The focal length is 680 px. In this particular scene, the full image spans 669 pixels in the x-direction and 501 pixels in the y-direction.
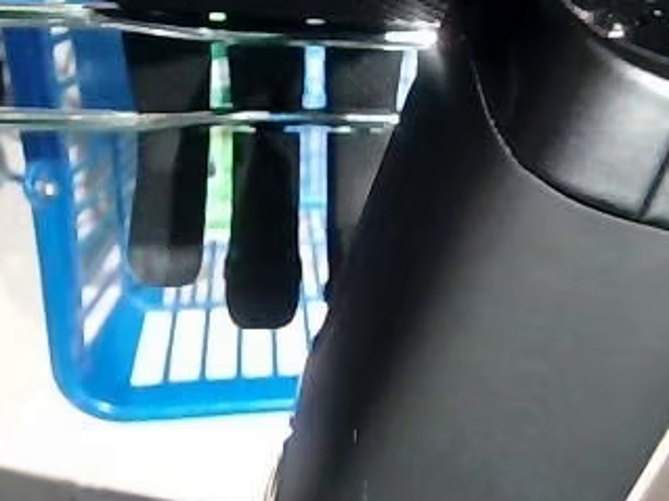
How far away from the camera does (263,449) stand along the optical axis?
0.651 m

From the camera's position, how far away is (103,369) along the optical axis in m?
0.303

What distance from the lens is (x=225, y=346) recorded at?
1.090 feet

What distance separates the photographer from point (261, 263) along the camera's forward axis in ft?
0.497

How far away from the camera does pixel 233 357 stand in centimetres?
33.0
